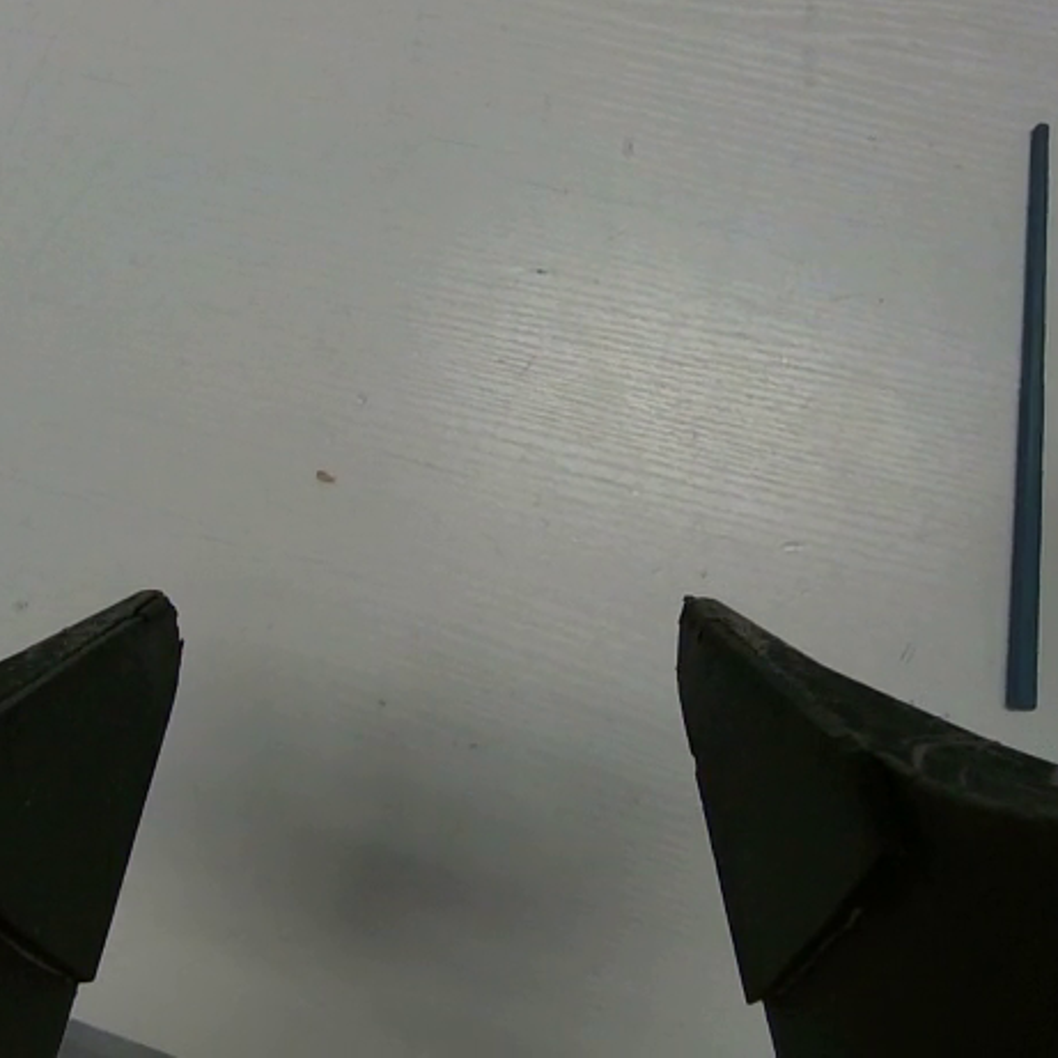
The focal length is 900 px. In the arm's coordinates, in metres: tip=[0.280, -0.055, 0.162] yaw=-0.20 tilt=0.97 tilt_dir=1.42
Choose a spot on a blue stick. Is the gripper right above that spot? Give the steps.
Blue stick: at (1020, 691)
Where the gripper would land: (479, 605)
Error right in the picture ≈ 0.170 m
Error up in the picture ≈ -0.027 m
Picture right, in the arm's axes = (cos(yaw), sin(yaw)) = (cos(-0.20), sin(-0.20)) = (0.980, -0.199)
Picture up, in the arm's axes = (-sin(yaw), cos(yaw)) = (0.199, 0.980)
Move = error right × picture right + error up × picture up = 0.170 × (0.980, -0.199) + (-0.027) × (0.199, 0.980) = (0.161, -0.060) m
Goal = tip + move = (0.280, -0.055) + (0.161, -0.060) = (0.441, -0.115) m
Length of the move = √(0.161² + (-0.060)²) = 0.172 m
Lined up (within 0.02 m)? 0.172 ≥ 0.02, so no
